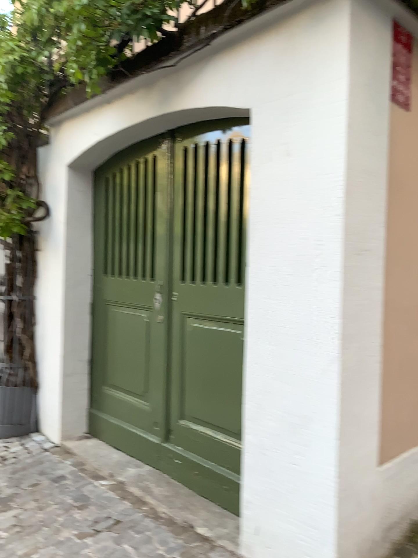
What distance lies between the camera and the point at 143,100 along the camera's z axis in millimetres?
2506

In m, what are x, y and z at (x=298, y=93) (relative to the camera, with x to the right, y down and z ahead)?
(0.33, -0.66, 1.71)

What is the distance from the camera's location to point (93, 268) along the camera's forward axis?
324cm

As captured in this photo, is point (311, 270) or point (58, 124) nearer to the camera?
point (311, 270)

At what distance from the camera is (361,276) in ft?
5.14

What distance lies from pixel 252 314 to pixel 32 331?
215 cm

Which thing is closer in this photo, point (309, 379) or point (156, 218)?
point (309, 379)

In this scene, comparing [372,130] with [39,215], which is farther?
[39,215]

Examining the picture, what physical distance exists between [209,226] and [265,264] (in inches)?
25.2

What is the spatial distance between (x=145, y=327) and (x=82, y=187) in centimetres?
107

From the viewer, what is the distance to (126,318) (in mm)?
2980

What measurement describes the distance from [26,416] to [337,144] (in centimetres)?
286

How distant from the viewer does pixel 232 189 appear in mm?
2264

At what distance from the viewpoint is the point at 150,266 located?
2.78 meters

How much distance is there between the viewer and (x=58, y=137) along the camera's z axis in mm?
3266

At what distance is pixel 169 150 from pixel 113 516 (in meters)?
1.91

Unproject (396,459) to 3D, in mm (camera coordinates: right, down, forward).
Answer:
(714, 709, 1766)

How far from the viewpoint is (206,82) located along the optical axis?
6.95 feet

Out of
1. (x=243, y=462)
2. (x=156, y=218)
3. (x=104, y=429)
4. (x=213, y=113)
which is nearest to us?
(x=243, y=462)

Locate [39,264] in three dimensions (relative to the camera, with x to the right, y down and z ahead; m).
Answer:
(-1.24, -0.07, 3.42)

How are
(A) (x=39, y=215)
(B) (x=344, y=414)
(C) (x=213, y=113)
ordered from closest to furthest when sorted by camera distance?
(B) (x=344, y=414), (C) (x=213, y=113), (A) (x=39, y=215)

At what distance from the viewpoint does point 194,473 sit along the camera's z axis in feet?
7.98

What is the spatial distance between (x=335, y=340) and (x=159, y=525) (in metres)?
1.26
